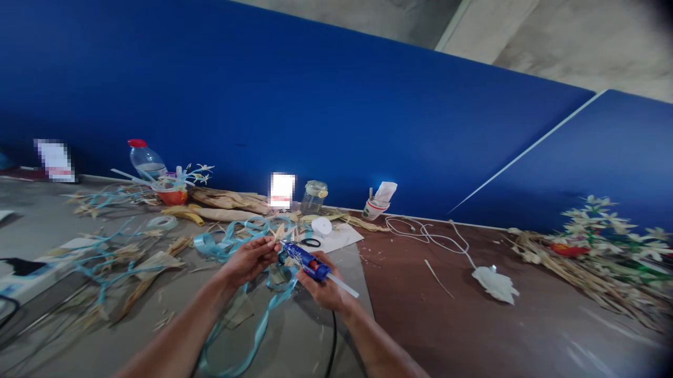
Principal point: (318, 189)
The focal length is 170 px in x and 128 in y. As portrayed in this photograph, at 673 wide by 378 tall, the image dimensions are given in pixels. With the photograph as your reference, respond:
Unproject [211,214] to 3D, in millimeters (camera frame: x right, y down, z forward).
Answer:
(-292, 91, 458)

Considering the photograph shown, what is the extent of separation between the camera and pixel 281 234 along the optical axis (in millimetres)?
345

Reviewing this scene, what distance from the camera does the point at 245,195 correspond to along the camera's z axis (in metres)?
0.552

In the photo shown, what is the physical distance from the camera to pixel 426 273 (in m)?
0.443

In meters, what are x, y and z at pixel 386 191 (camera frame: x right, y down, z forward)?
(0.217, 0.009, 0.528)

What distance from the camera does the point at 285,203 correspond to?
21.31 inches

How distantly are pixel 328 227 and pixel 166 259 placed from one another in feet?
1.251

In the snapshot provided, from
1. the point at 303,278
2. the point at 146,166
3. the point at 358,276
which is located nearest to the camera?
the point at 303,278

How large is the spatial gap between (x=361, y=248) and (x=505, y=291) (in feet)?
1.213

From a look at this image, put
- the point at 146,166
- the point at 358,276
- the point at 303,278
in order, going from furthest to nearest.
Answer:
the point at 146,166 → the point at 358,276 → the point at 303,278

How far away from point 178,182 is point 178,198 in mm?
79

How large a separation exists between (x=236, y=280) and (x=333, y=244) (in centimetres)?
26.4

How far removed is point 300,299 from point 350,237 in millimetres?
239

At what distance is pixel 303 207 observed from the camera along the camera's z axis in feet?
1.827

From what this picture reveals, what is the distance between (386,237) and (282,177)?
0.419 meters

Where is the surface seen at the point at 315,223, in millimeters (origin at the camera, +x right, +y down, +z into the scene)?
(-6, 134, 487)

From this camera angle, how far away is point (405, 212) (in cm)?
65.9

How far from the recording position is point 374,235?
0.537 m

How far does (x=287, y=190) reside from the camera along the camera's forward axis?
1.747 feet

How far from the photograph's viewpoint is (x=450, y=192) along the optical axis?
1.946 feet

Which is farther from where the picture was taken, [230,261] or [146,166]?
[146,166]

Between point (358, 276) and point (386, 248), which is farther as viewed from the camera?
point (386, 248)

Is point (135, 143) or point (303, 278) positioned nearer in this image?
point (303, 278)
